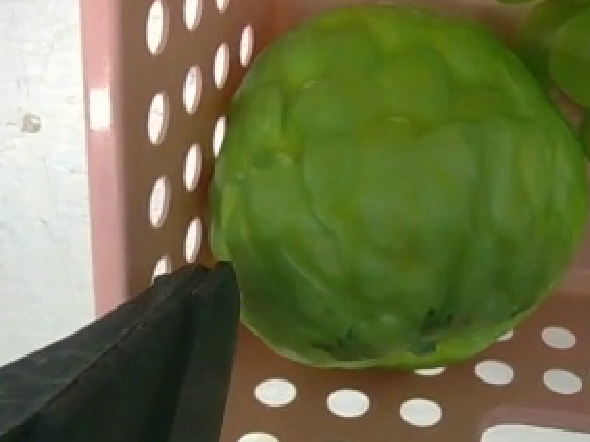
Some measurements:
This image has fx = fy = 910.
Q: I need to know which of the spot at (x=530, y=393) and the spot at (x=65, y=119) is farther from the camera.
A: spot at (x=65, y=119)
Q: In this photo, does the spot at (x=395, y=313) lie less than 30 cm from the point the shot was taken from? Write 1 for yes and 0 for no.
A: 1
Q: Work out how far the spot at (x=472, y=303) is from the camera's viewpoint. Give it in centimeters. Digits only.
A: 15.2
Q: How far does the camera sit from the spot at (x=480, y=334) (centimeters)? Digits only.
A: 16.1
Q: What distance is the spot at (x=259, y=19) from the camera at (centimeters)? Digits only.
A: 19.3
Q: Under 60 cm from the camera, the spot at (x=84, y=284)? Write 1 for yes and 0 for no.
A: 1
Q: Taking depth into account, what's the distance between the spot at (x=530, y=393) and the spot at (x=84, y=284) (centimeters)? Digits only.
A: 12.4
